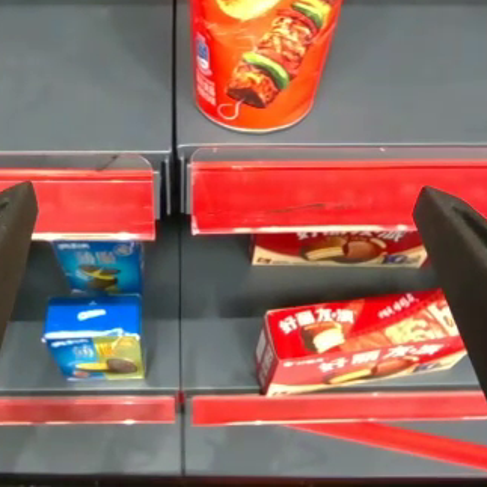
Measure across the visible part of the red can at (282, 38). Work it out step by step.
Physical size ≈ 6.6 cm
Edges: (192, 38), (332, 38)
Size in the image = 332 − 192 = 140 px
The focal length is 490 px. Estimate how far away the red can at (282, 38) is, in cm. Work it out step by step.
Distance from the camera = focal length × physical size / size in the image = 490 × 6.6 / 140 = 23.1 cm
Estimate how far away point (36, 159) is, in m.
0.26
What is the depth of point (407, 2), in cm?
32.5
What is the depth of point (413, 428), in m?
0.84
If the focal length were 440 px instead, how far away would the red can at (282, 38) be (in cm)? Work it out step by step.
Distance from the camera = focal length × physical size / size in the image = 440 × 6.6 / 140 = 20.7 cm
